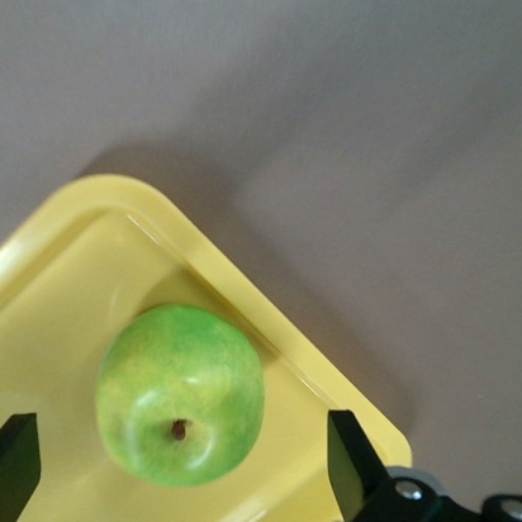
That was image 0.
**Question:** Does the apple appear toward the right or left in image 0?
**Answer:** Left

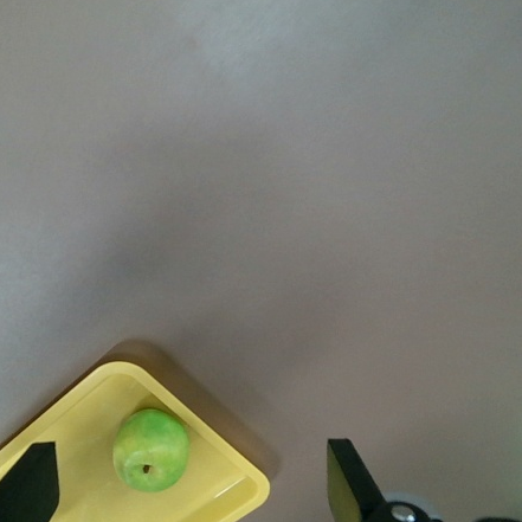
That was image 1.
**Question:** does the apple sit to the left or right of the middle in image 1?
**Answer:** Left

